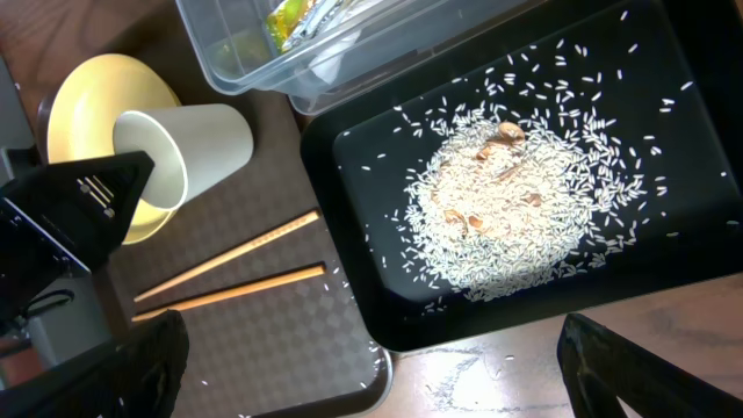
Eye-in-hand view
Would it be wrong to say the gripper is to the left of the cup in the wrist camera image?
Yes.

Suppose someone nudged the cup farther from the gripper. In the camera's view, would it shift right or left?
Left.

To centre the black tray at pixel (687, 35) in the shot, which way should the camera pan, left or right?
Right.

